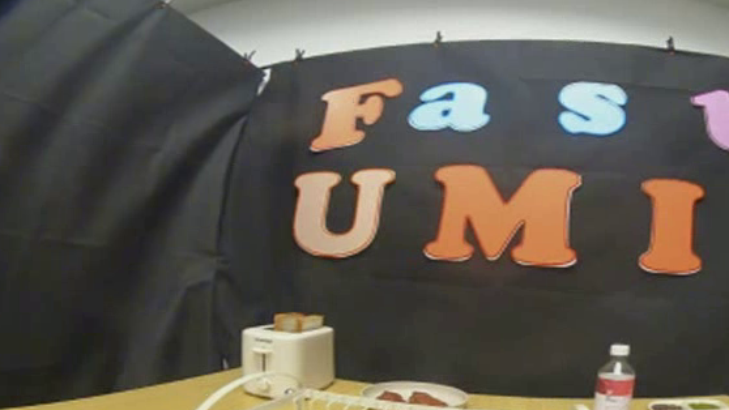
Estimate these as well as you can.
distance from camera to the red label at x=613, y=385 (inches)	19.3
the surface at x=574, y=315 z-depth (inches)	30.0
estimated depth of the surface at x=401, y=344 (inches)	34.5
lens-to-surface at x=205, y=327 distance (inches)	41.6
